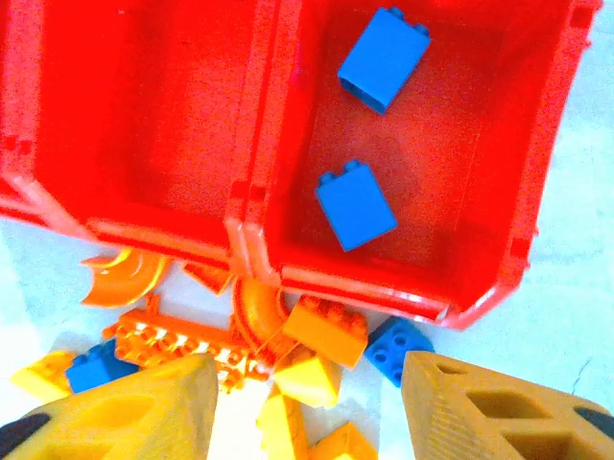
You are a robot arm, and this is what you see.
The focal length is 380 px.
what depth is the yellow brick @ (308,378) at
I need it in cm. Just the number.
22.7

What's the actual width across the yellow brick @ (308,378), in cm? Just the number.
3.9

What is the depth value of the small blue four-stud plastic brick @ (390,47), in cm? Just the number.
18.9

